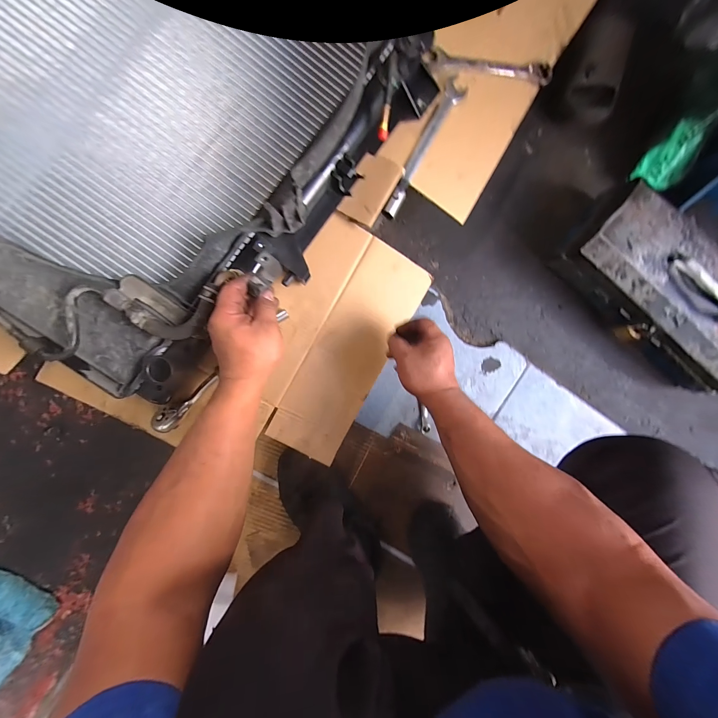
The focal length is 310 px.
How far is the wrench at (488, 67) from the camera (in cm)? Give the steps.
Opposite edges: (426, 60), (551, 78)
Physical size across the view ~ 19.9 cm
Apparent size = sqrt((551 - 426)**2 + (78 - 60)**2) = 126 px
Distance = focal length * physical size / apparent size = 310 * 19.9 / 126 = 49.0 cm
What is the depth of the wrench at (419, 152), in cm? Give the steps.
Opposite edges: (457, 86), (389, 218)
Physical size across the view ~ 23.0 cm
Apparent size = sqrt((457 - 389)**2 + (218 - 86)**2) = 148 px
Distance = focal length * physical size / apparent size = 310 * 23.0 / 148 = 48.2 cm
